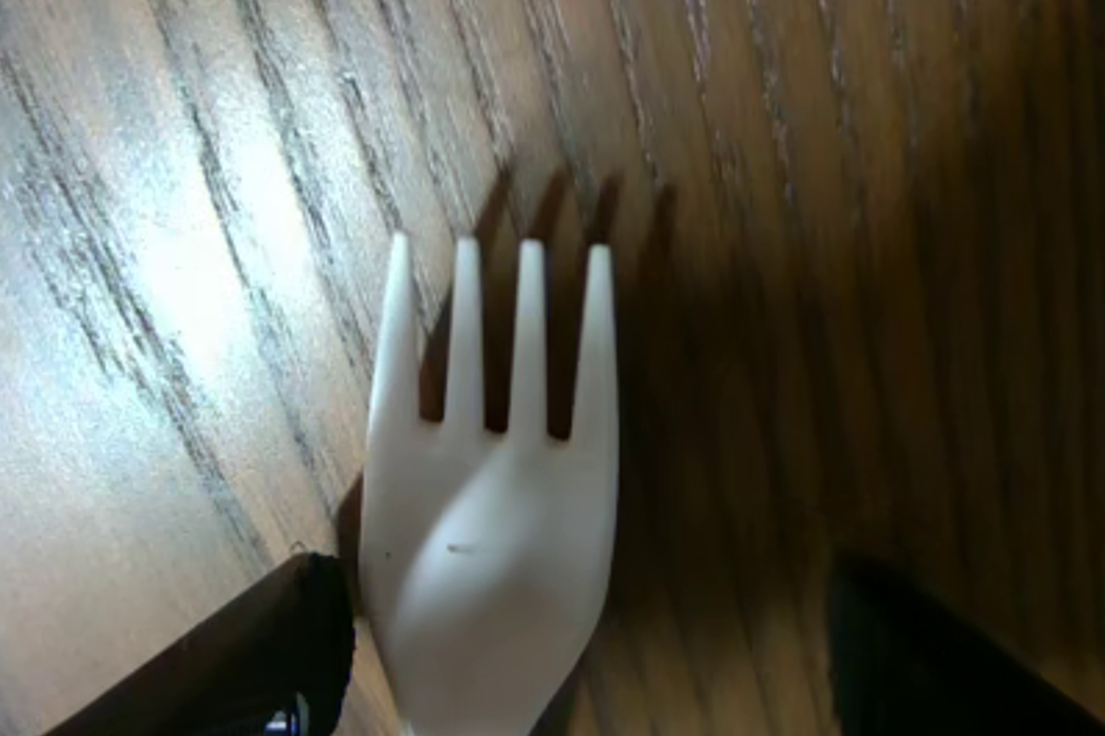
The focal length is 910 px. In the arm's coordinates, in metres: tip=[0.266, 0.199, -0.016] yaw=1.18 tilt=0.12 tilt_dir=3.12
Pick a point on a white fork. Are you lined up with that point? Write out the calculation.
White fork: at (492, 504)
Where the gripper would land: (573, 604)
Offset right in the picture ≈ -0.007 m
Offset up in the picture ≈ 0.015 m
Picture right, in the arm's axes = (cos(yaw), sin(yaw)) = (cos(1.18), sin(1.18)) = (0.381, 0.925)
Picture up, in the arm's axes = (-sin(yaw), cos(yaw)) = (-0.925, 0.381)
Move = offset right · picture right + offset up · picture up = -0.007 · (0.381, 0.925) + 0.015 · (-0.925, 0.381) = (-0.017, -0.001) m
Goal = tip + move = (0.266, 0.199) + (-0.017, -0.001) = (0.249, 0.198) m
Length of the move = √((-0.017)² + (-0.001)²) = 0.017 m
Lined up (within 0.02 m)? 0.017 < 0.02, so yes
